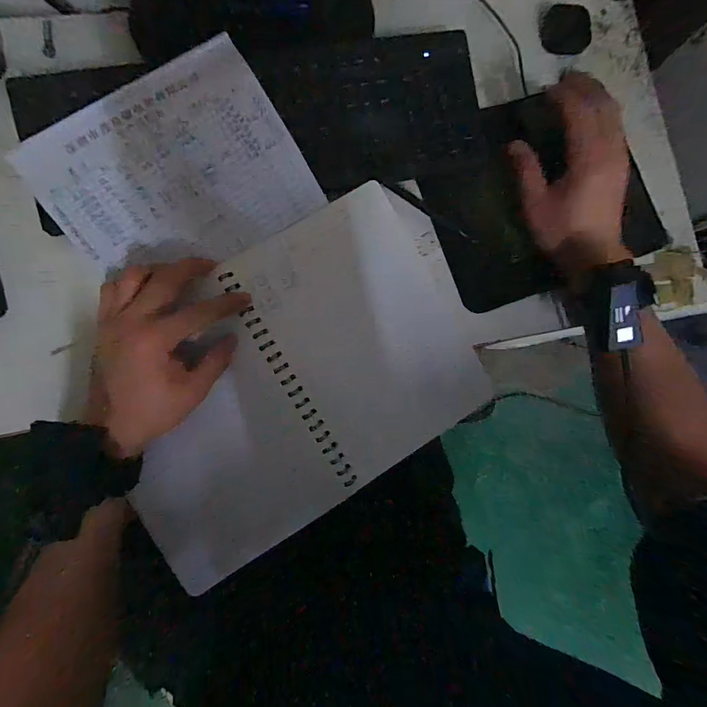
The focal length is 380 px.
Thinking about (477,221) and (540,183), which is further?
(477,221)

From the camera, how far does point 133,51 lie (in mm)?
376

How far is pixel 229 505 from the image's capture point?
0.356 metres

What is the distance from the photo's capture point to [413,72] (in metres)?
0.376

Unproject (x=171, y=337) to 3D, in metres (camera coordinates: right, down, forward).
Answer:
(-0.149, -0.013, 0.310)

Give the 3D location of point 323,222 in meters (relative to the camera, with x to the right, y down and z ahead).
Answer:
(-0.029, -0.127, 0.366)

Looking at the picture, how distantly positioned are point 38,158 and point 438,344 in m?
0.399

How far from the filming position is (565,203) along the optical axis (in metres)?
0.338

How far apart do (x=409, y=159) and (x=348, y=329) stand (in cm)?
18.4

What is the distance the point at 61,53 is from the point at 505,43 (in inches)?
17.97

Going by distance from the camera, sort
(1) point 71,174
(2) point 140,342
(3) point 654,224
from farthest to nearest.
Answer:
(3) point 654,224
(1) point 71,174
(2) point 140,342

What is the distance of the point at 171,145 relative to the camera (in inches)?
13.12

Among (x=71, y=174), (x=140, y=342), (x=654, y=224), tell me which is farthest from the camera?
(x=654, y=224)

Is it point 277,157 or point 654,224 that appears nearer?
point 277,157

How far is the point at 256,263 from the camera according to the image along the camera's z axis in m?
0.358

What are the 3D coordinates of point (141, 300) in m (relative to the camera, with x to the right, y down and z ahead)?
(-0.170, -0.042, 0.302)

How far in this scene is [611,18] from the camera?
1.453 feet

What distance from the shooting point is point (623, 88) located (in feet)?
1.442

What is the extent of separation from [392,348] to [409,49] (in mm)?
301

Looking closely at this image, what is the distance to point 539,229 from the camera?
359 mm

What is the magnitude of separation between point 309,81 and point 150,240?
21.5 centimetres

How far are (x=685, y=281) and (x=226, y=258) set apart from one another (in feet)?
1.607

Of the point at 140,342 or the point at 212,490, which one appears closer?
the point at 140,342
